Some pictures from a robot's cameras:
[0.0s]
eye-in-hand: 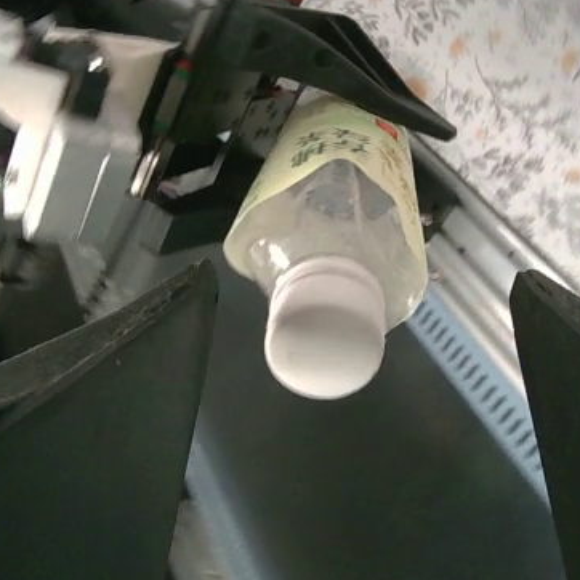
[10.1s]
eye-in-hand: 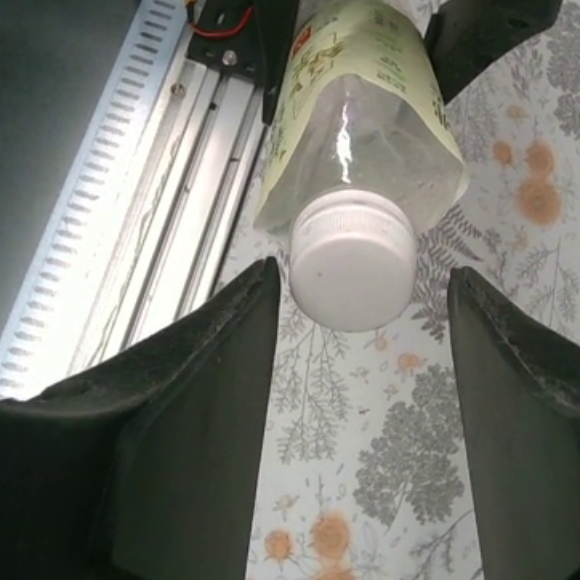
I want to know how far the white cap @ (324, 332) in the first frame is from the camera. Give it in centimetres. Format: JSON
{"value_cm": 15}
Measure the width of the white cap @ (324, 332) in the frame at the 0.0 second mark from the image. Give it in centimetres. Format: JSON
{"value_cm": 3}
